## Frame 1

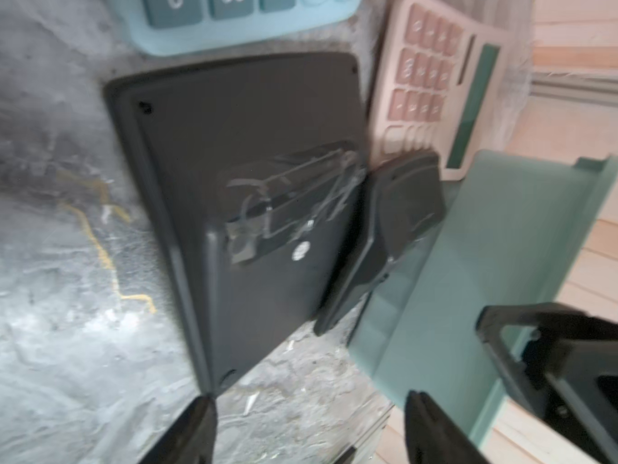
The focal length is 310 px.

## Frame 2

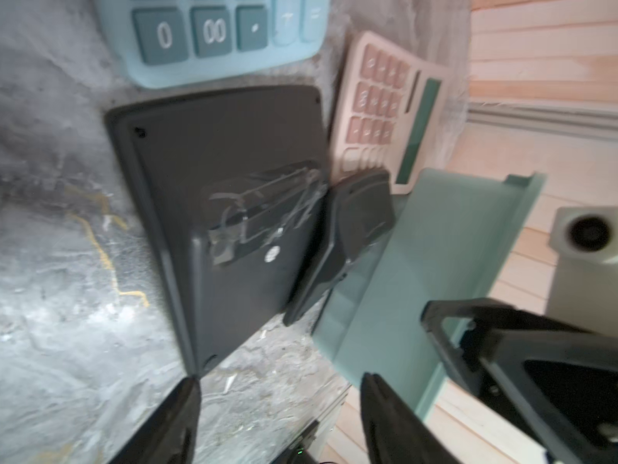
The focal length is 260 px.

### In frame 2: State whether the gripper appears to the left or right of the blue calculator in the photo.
right

